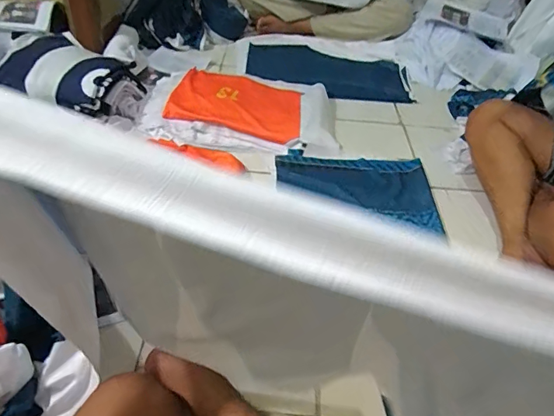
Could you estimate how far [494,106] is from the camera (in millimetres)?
1050

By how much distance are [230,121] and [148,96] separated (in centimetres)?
28.9

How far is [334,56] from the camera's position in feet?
5.634

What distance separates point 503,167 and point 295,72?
2.932ft

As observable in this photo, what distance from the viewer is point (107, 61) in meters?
1.229

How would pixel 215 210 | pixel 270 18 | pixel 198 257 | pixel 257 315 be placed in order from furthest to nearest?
pixel 270 18 → pixel 257 315 → pixel 198 257 → pixel 215 210

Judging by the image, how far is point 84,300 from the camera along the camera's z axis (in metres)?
0.623

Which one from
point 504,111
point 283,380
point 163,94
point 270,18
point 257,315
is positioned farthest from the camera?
point 270,18

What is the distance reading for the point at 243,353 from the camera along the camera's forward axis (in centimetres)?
61.1

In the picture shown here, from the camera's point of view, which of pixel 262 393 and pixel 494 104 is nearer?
pixel 262 393

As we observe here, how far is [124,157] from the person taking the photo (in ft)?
0.899

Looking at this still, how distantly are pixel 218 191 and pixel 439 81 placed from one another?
1.512 metres

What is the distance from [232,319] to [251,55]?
1.261 metres

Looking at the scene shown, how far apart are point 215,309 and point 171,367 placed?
0.142 meters

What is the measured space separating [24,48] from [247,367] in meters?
1.254

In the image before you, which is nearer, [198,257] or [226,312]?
[198,257]

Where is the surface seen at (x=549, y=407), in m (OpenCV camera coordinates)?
(0.273, 0.201, 0.432)

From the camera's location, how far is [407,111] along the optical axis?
1.402 m

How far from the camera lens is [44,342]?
0.680 metres

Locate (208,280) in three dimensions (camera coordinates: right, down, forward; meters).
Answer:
(-0.087, 0.091, 0.529)

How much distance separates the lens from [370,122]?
1.330m

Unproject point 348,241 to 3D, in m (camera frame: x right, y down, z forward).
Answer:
(0.039, 0.019, 0.235)

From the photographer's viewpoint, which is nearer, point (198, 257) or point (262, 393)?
point (198, 257)
